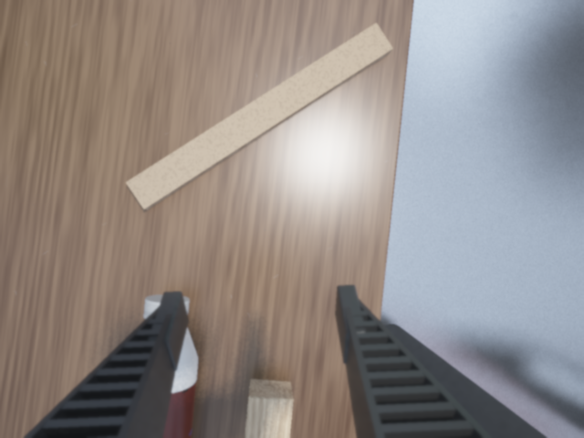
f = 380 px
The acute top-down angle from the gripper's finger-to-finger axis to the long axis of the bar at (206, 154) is 32 deg.
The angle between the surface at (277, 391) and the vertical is 0 deg.
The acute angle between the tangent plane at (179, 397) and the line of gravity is 45 deg.
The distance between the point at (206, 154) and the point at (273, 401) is 18.7 cm.
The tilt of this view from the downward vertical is 4 deg.
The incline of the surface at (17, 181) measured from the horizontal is 0 deg.
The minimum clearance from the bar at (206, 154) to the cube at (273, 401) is 15.5 cm.
